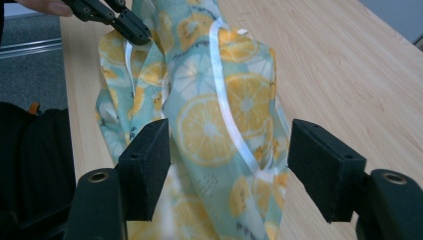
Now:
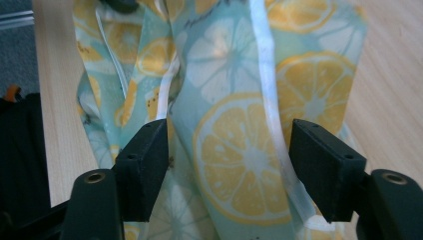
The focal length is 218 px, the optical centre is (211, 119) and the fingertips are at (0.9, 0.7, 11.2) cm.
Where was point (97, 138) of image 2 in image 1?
[110, 135]
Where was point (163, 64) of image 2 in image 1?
[157, 79]
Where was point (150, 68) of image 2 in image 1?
[150, 80]
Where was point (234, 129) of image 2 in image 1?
[198, 114]
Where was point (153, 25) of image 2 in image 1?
[155, 53]
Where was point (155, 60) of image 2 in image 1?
[152, 76]
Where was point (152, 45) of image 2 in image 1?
[152, 65]
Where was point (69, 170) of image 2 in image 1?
[89, 159]
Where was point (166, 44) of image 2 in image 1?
[161, 67]
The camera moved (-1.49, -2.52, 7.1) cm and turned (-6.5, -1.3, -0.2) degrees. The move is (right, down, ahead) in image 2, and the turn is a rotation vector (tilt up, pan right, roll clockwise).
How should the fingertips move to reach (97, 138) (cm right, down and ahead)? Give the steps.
Match in image 1: (110, 135)
Lens distortion: small
Corrected for the turn = (110, 135) rotated by (6.5, 1.3, 0.2) degrees = (116, 110)
Parallax in y = 110 − 138 = -28 px
Pixels from centre = 110 − 119 = -9 px
Depth = (focal length × move down − pixels from centre × move ahead) ÷ parallax = (218 × (-2.52) − (-9) × 7.1) ÷ (-28) = (-549.36 − (-63.9)) ÷ (-28) = -485.46 ÷ (-28) = 17.3 cm
Right of the camera = (x − centre x) × depth ÷ focal length = (97 − 211) × 17.3 ÷ 218 = -9.0 cm
Down from the camera = (y − centre y) × depth ÷ focal length = (138 − 119) × 17.3 ÷ 218 = 1.5 cm
From the fingertips = (right, down, depth) − fingertips = (-9.0, 1.5, 17.3) − (0.9, 0.7, 11.2) = (-9.9, 0.8, 6.1) cm
Would the fingertips close on that exact spot? no
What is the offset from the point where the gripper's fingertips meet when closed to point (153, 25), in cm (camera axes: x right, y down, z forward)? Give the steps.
Match in image 1: (155, 53)
Lens distortion: small
Corrected for the turn = (155, 53) rotated by (6.5, 1.3, 0.2) degrees = (158, 25)
Parallax in x = 158 − 153 = 5 px, too small to triangulate
Estimated depth ≈ 15.5 cm
Right of the camera = (x − centre x) × depth ÷ focal length = (153 − 211) × 15.5 ÷ 218 = -4.1 cm
Down from the camera = (y − centre y) × depth ÷ focal length = (25 − 119) × 15.5 ÷ 218 = -6.7 cm
From the fingertips = (right, down, depth) − fingertips = (-4.1, -6.7, 15.5) − (0.9, 0.7, 11.2) = (-5.0, -7.4, 4.3) cm
Would the fingertips close on that exact spot? no
